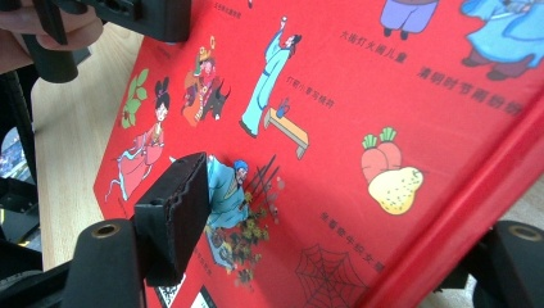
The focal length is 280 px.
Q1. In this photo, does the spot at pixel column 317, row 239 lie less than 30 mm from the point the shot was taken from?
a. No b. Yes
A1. a. No

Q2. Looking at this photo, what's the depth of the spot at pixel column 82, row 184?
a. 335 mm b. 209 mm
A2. b. 209 mm

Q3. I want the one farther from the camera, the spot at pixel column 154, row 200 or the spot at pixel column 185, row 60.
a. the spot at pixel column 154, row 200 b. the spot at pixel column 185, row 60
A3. b. the spot at pixel column 185, row 60

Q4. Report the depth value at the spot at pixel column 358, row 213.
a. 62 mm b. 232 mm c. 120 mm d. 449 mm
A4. a. 62 mm

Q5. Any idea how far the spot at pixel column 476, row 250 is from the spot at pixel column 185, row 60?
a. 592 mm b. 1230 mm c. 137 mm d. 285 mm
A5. c. 137 mm

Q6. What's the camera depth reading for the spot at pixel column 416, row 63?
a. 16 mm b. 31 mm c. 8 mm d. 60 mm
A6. d. 60 mm

